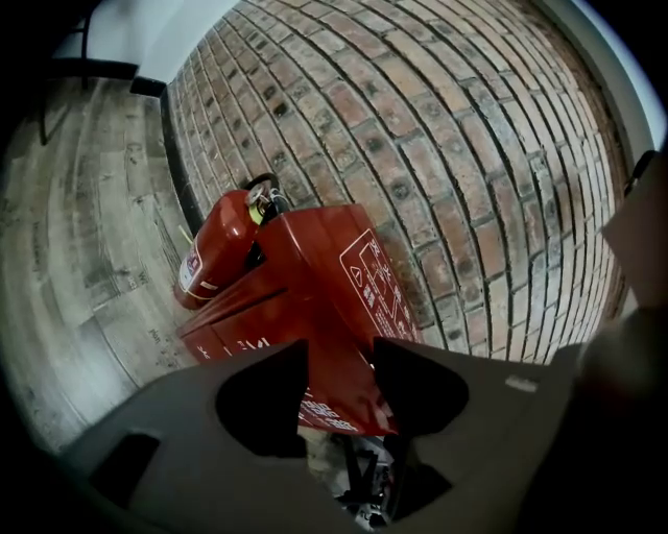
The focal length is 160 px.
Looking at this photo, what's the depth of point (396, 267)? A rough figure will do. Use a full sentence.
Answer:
The distance from the camera to point (396, 267) is 30 cm.
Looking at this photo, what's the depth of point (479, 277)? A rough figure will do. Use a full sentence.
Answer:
The distance from the camera to point (479, 277) is 25 cm.
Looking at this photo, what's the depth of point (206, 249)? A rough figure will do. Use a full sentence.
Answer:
The distance from the camera to point (206, 249) is 21 cm.
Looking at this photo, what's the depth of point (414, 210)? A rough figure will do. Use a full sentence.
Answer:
The distance from the camera to point (414, 210) is 25 cm.
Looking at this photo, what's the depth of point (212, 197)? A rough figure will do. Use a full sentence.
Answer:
The distance from the camera to point (212, 197) is 38 cm.
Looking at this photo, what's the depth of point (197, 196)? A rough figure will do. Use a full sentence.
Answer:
The distance from the camera to point (197, 196) is 40 cm.
